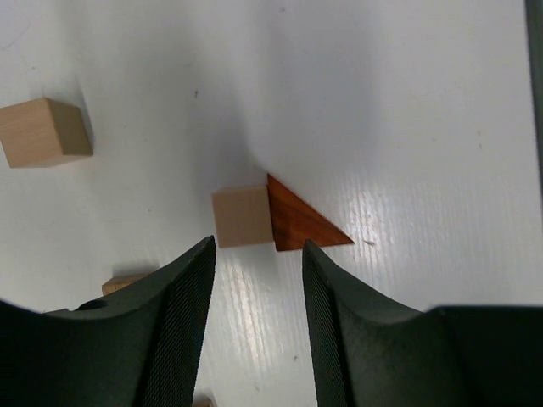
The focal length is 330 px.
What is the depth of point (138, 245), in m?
0.205
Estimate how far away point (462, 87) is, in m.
0.192
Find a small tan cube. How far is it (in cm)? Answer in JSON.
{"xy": [42, 131], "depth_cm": 16.7}
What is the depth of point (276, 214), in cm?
17.6
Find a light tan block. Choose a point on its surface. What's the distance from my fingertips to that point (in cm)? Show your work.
Where the fingertips would meet: at (257, 245), depth ≈ 14.9 cm
Light tan block: at (240, 208), depth ≈ 17.3 cm
Ahead = object depth - fingertip depth = 17.3 - 14.9 = 2.4 cm
Right of the fingertips ≈ -1.0 cm
Down from the fingertips ≈ -1.6 cm
Total distance = √(ahead² + right² + down²) = √(2.4² + (-1.0)² + (-1.6)²) = 3.1 cm
